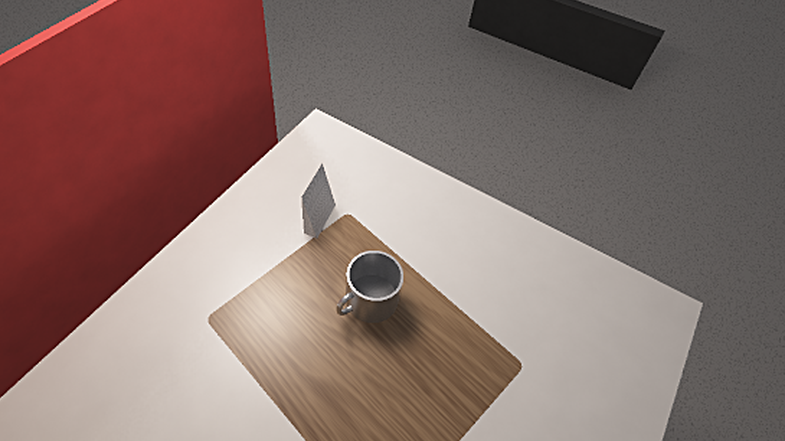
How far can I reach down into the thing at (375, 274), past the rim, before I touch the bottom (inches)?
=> 2.9 inches
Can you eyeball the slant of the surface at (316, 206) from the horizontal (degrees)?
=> 76°
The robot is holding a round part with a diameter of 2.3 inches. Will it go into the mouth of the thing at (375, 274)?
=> Yes
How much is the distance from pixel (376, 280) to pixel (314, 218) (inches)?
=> 6.3 inches
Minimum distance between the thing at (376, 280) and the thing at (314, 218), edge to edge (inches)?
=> 4.5 inches
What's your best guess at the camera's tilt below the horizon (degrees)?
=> 54°
